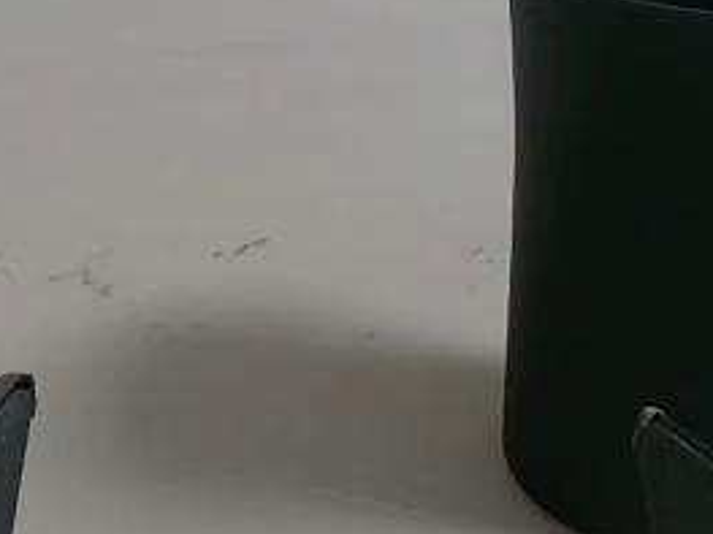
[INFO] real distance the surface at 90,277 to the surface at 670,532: 9.7 inches
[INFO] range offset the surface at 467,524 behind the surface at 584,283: 1.7 inches
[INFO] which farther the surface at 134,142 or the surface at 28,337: the surface at 134,142
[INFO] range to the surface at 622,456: 8.6 inches
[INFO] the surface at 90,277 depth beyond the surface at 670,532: 8.4 inches
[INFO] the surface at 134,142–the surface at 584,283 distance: 10.1 inches
